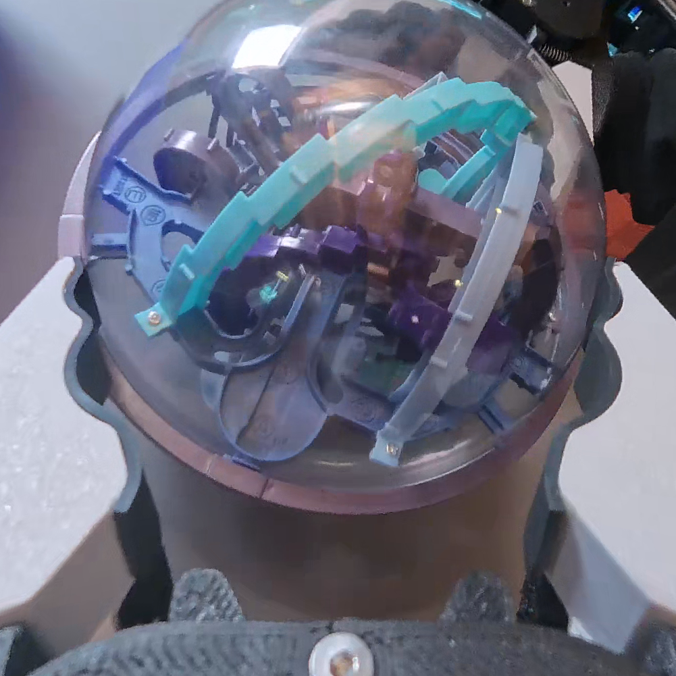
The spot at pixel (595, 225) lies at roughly 13.2 cm from the camera.
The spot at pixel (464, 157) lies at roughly 12.4 cm from the camera.
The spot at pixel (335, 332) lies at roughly 12.1 cm from the camera.
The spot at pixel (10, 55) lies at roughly 25.6 cm from the camera.
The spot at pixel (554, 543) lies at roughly 7.2 cm from the camera.
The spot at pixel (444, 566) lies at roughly 23.1 cm from the camera.
